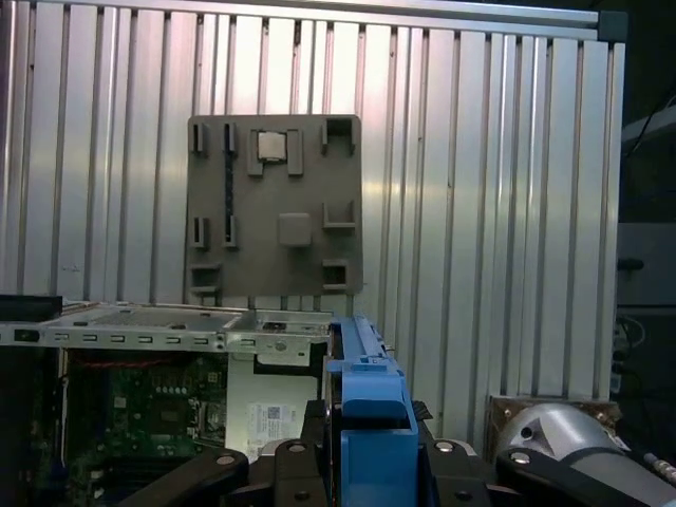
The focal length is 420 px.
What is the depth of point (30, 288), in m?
0.498
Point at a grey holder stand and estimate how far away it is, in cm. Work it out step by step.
Pixel: (276, 180)
Edges: (272, 116), (274, 295)
Size in pixels = √((274 - 272)² + (295 - 116)²) = 179 px
True size ≈ 21.5 cm
Distance = focal length × true size / size in pixels = 420 × 21.5 / 179 = 50.4 cm
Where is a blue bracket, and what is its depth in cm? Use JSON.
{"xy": [378, 456], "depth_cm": 11.5}
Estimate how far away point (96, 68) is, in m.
0.506
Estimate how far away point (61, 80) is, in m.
0.503
